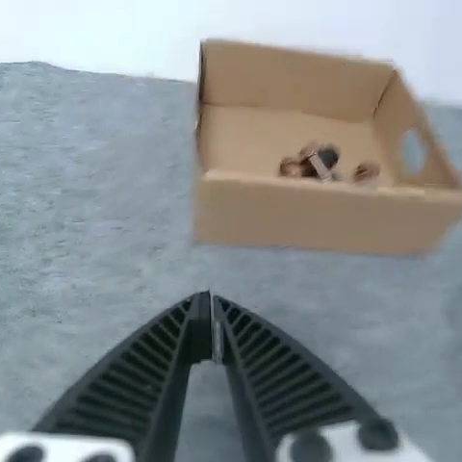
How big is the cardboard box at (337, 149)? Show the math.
Real size ≈ 20.6 cm
Edge pixels: (197, 140), (445, 157)
Size in pixels = √((445 - 197)² + (157 - 140)²) = 249 px
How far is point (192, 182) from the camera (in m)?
0.356
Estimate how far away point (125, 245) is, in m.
0.304
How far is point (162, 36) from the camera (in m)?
0.432
